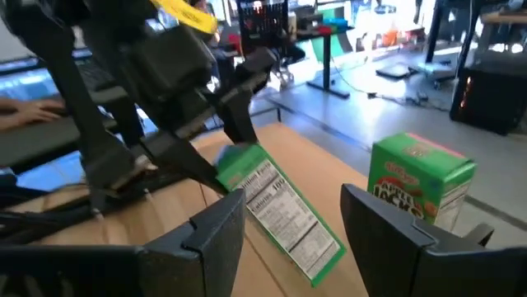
the green box @ (300, 234) length:
5 inches
estimated depth of the green box @ (300, 234):
8 inches
